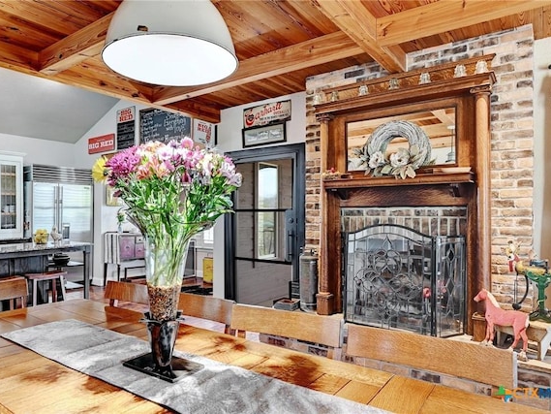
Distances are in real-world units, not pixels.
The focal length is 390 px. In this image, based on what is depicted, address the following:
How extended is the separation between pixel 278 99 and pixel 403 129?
1502 millimetres

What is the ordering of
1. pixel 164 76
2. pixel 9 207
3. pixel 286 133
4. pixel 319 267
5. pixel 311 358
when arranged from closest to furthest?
pixel 311 358, pixel 164 76, pixel 319 267, pixel 286 133, pixel 9 207

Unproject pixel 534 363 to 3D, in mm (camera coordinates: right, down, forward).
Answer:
(1368, 825, 2083)

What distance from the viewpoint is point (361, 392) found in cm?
107

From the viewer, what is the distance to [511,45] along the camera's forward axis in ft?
8.22

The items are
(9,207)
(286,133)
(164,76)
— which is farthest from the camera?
(9,207)

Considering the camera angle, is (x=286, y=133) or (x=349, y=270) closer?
(x=349, y=270)

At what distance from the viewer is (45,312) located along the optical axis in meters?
1.85

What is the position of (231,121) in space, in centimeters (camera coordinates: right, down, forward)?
(-48, -94, 426)

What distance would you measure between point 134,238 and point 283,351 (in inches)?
228

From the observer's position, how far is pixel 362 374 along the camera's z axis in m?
1.19

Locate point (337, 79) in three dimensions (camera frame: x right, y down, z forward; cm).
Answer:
(51, -106, 323)

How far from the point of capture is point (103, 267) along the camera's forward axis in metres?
6.65

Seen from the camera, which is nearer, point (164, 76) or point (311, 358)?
point (311, 358)

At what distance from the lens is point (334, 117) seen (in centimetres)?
313

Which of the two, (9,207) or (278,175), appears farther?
(9,207)

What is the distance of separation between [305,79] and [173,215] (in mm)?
2611

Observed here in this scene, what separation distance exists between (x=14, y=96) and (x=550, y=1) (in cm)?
650

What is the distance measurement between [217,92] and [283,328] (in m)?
2.81

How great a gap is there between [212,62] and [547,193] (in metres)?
2.37

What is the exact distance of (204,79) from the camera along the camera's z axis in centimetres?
161

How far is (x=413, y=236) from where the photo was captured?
107 inches

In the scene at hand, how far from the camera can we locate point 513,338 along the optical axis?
2.29 meters
